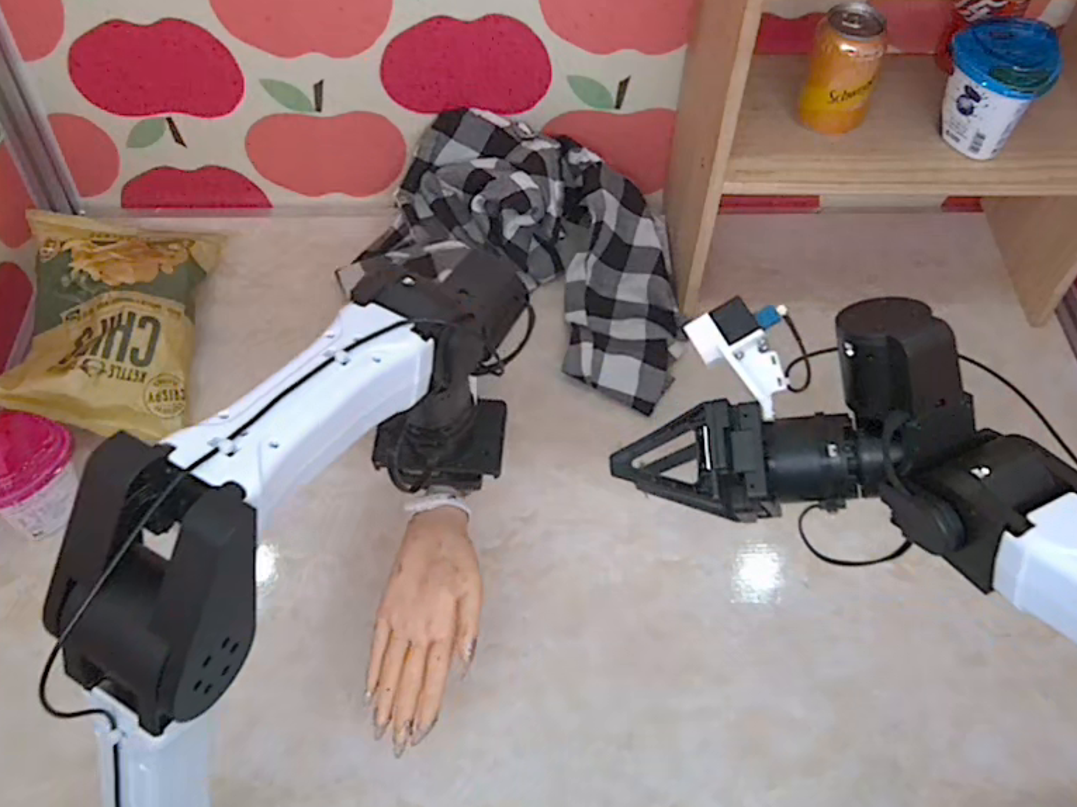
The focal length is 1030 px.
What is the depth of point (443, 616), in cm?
79.1
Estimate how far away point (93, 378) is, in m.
1.005
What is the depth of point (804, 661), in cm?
89.6
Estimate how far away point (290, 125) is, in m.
1.177
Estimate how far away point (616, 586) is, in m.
0.944
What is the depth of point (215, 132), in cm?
118.8
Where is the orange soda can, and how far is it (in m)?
(845, 58), 0.931 m
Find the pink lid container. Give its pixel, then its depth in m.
(4, 456), 0.907 m
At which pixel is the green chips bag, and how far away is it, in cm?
(111, 343), 101.6 cm
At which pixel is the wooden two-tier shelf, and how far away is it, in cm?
(807, 65), 96.6 cm
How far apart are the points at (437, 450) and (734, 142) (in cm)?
39.4
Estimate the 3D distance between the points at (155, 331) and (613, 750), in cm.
59.0
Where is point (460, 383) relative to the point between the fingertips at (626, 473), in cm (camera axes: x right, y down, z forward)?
-11.6, -6.6, -3.4
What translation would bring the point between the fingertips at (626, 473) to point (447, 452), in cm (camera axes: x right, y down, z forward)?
-12.9, -0.7, 6.0
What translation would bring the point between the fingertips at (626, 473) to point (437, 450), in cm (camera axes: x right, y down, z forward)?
-13.6, -0.8, 5.4
